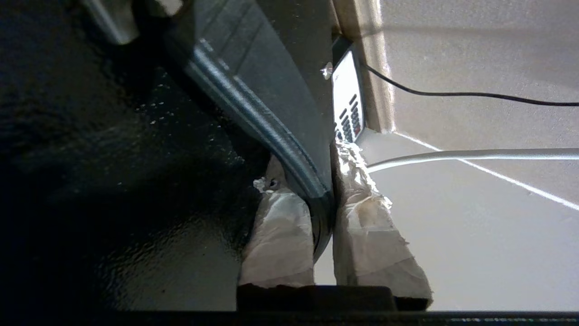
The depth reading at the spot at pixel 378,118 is 0.462 metres.
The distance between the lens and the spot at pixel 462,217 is 0.393 metres.
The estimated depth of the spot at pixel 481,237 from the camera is 0.377 metres.
